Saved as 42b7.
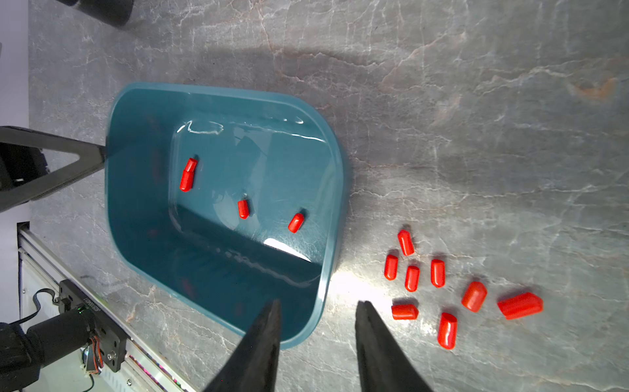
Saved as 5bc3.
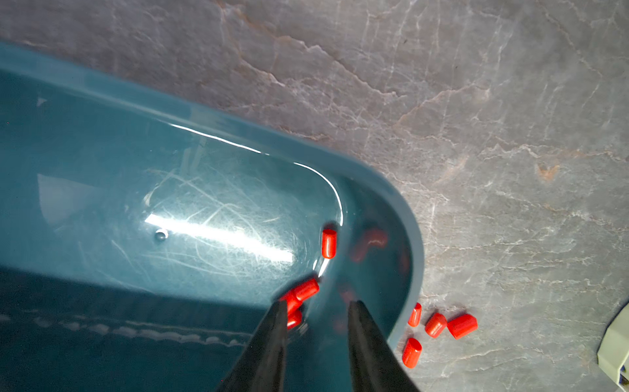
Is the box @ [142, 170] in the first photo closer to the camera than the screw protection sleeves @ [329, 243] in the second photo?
no

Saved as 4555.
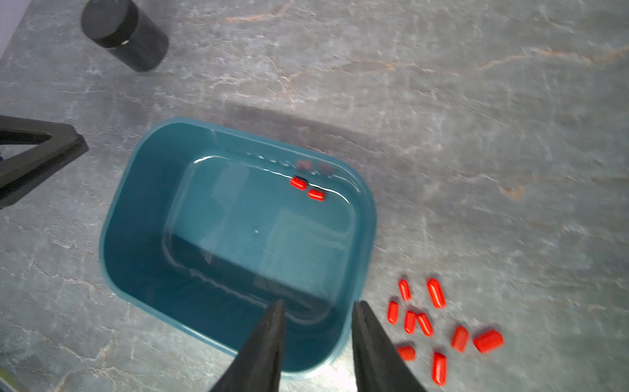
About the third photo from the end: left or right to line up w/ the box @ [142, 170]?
left

